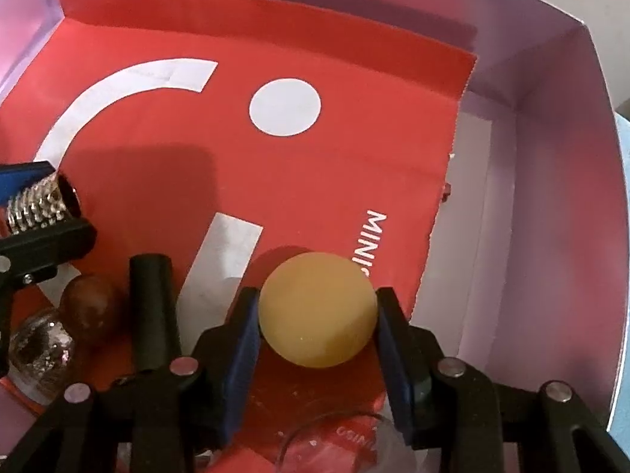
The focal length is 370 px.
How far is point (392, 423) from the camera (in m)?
0.113
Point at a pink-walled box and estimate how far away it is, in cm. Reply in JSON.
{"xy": [544, 124], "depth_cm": 13.6}
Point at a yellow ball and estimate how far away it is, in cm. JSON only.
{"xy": [317, 308], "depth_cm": 11.1}
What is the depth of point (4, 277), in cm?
8.2
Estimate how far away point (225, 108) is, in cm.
16.2
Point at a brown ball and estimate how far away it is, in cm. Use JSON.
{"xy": [91, 306], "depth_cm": 10.5}
